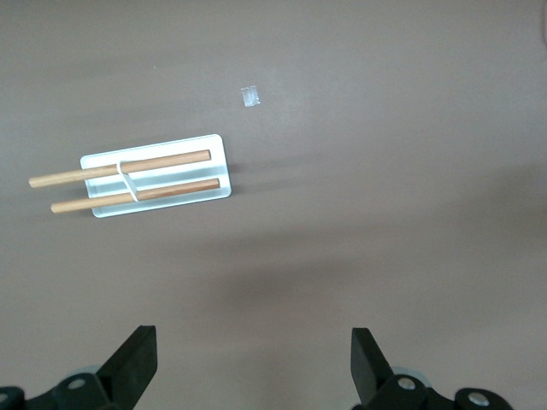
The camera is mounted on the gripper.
> Estimate depth: the spot at 238,270. Tell me briefly.
Depth: 58.2 centimetres.
> Estimate depth: the spot at 273,32. Tell me briefly.
Depth: 52.7 centimetres.
> Estimate depth: the spot at 256,285. Tell me briefly.
Depth: 58.6 centimetres.
